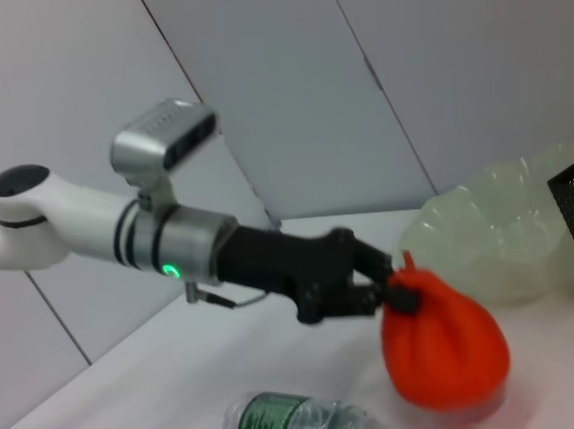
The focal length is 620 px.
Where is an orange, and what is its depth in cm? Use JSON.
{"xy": [445, 345], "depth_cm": 39.3}
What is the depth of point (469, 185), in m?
0.653
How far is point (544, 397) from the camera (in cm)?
40.6
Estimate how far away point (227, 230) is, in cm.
48.1
